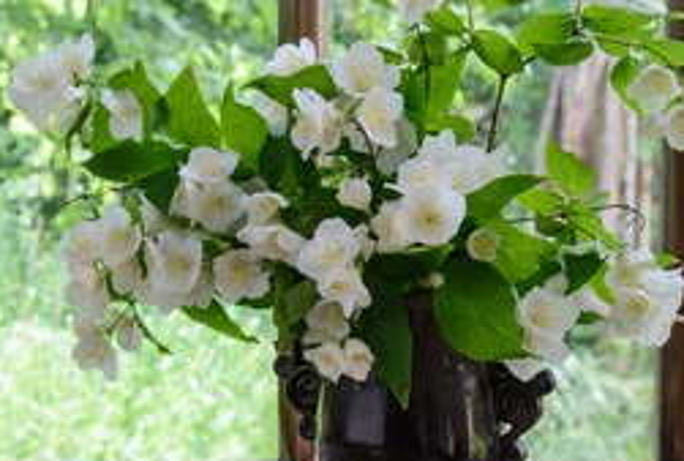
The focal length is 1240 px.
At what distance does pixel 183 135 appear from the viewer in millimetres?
979

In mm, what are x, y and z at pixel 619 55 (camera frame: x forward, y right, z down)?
(1018, 220, -138)

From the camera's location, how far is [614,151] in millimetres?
2313

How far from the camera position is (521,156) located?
7.43 ft

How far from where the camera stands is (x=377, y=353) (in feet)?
3.09

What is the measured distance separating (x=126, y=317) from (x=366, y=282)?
20 centimetres

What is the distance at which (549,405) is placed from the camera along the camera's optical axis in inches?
84.8

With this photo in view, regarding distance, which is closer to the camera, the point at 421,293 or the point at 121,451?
the point at 421,293

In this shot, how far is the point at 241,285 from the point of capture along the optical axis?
36.8 inches

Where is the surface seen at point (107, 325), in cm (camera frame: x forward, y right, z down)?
(99, -19, 8)

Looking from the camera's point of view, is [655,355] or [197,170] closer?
[197,170]

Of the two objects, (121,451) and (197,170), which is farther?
(121,451)

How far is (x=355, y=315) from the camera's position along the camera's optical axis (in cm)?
96

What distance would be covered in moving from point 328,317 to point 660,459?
34.8 inches

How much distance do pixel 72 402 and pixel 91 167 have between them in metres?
0.86

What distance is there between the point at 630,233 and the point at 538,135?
0.46m

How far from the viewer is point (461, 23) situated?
0.98 metres

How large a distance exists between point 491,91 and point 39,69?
4.62 feet

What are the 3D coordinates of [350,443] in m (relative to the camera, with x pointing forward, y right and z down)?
(1.02, 0.01, 0.17)

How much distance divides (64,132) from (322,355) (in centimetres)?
29

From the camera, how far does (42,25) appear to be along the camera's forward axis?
1744 mm
